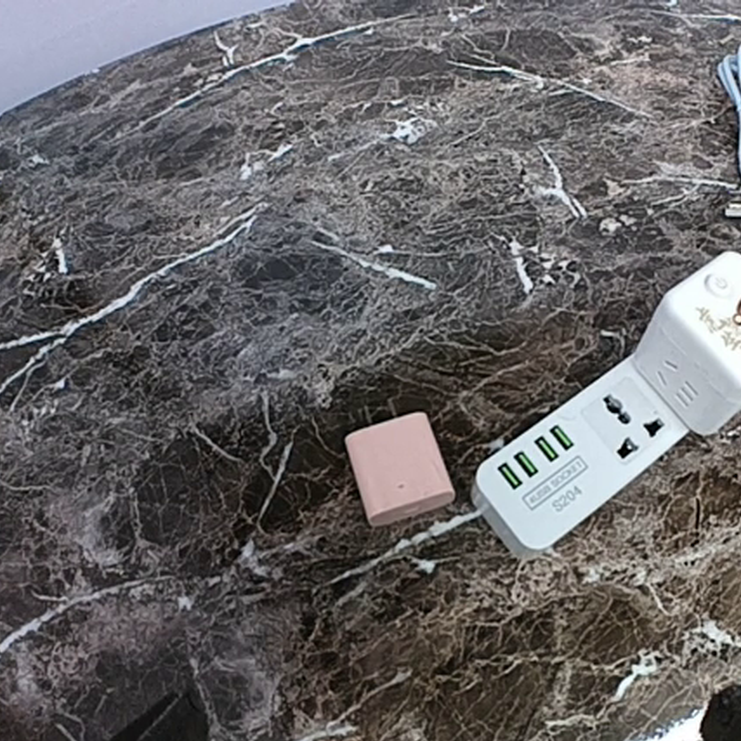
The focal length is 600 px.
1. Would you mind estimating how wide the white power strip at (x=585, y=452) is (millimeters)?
48
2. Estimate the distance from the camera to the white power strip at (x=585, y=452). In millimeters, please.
273
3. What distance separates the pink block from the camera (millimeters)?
271
